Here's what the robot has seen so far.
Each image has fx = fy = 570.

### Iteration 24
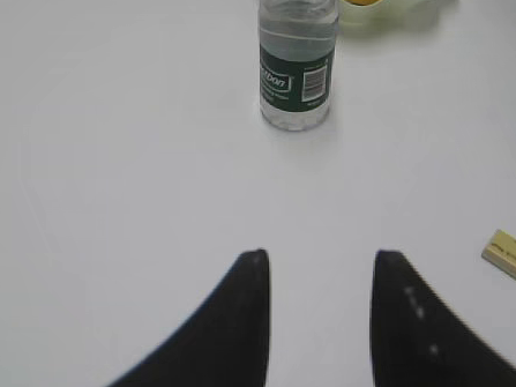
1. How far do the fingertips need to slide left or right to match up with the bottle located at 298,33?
1.1 cm left
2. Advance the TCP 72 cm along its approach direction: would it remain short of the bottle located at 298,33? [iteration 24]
no

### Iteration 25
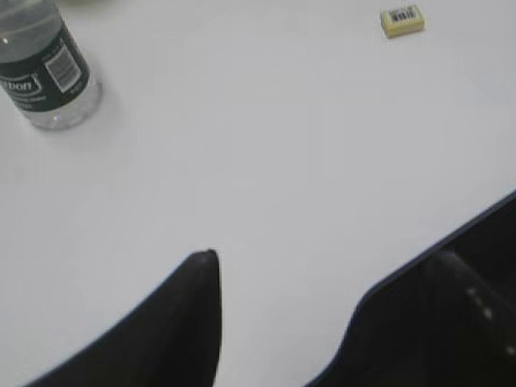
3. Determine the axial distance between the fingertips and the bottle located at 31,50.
26.2 cm

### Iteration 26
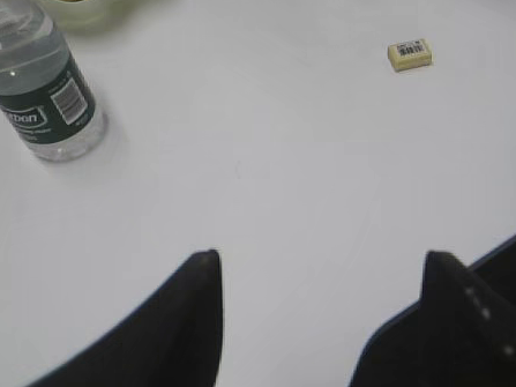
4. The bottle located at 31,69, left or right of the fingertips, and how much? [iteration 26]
17.7 cm left
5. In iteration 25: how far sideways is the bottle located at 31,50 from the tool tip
18.1 cm left
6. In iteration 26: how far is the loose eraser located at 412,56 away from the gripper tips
37.1 cm
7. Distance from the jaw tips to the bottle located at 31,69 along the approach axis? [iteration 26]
25.1 cm
